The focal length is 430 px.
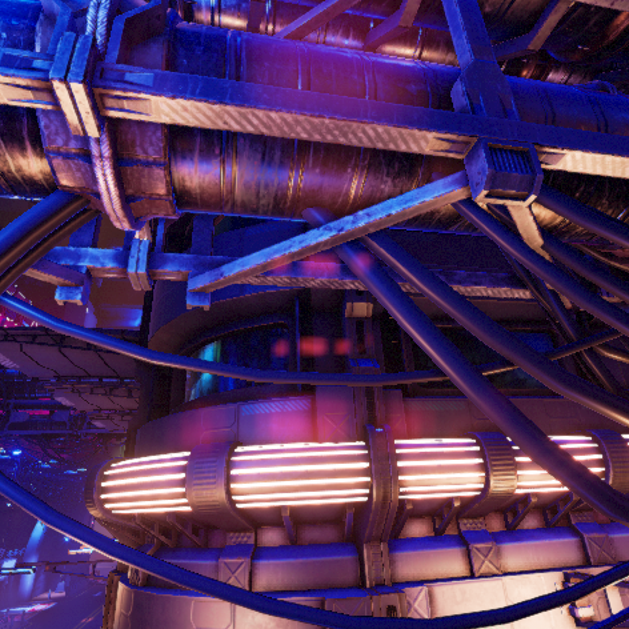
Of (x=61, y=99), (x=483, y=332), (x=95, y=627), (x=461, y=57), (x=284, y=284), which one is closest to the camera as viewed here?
(x=61, y=99)

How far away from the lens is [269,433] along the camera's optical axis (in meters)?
5.80

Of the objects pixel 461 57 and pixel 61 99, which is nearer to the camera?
pixel 61 99

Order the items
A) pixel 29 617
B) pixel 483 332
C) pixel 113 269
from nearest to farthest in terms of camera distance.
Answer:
pixel 483 332 < pixel 113 269 < pixel 29 617

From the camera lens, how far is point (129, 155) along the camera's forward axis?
2.85 m

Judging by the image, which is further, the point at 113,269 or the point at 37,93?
the point at 113,269

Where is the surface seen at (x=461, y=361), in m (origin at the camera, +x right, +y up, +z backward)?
(1.07, -0.34, -3.10)

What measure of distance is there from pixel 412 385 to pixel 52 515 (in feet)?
18.6

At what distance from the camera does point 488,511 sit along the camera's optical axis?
599 centimetres

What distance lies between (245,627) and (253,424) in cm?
231

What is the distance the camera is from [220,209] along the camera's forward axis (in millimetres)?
3427

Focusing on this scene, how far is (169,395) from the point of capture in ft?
28.4

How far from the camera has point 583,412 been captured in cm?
683

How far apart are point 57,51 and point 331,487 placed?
15.8 feet

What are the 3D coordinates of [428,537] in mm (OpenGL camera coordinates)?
(1607, -3147, -6026)

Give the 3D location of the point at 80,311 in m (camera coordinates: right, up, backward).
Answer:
(-38.01, 0.54, -69.43)

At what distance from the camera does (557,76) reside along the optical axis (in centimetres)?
620

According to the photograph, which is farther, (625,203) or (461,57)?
(625,203)

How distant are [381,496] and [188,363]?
10.8 feet

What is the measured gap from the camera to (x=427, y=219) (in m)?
3.65

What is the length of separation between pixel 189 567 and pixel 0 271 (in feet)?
16.1

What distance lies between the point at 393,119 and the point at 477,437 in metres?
4.61

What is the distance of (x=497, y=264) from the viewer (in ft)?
25.4
